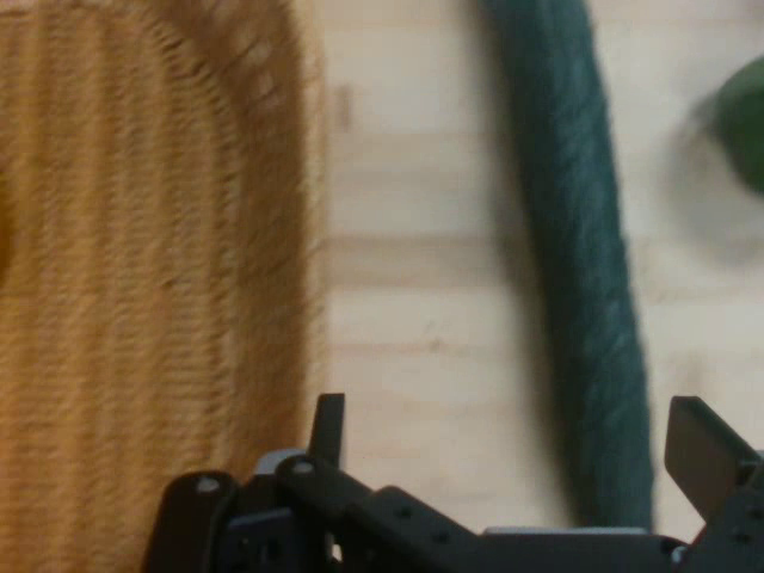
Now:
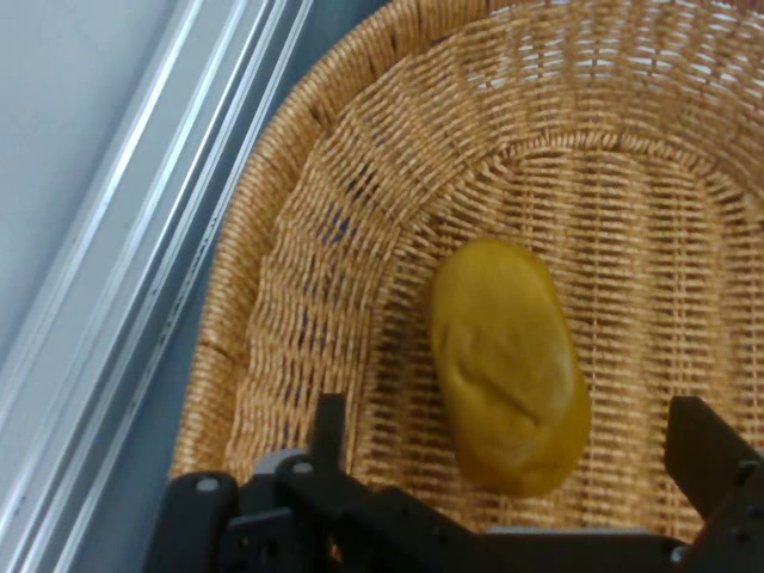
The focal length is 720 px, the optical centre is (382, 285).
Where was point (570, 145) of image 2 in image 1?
[33, 3]
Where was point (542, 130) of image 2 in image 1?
out of view
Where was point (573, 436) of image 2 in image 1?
out of view
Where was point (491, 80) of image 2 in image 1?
out of view
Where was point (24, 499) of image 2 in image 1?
out of view
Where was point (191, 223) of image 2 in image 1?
out of view
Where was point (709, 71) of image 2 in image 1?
out of view
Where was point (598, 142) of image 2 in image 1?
out of view
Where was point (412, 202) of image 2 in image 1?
out of view
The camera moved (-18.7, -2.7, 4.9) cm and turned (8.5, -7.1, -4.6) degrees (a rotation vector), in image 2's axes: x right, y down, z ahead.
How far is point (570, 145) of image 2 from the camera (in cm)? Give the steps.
Same point in image 1: (33, 3)
Lens distortion: small
With the camera's turn undone = (33, 3) rotated by (-8.5, 7.1, 4.6) degrees = (168, 109)
Disparity in x = 168 - 570 = -402 px
Pixels from centre = 168 - 382 = -214 px
Depth = (focal length * move right - pixels from centre * move ahead) / disparity = (720 * (-18.7) - (-214) * 4.9) / (-402) = (-13464 - (-1048.6)) / (-402) = -12415.4 / (-402) = 30.9 cm
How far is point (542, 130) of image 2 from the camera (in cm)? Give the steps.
Same point in image 1: out of view, so can't triangulate
Estimated depth: about 31.4 cm
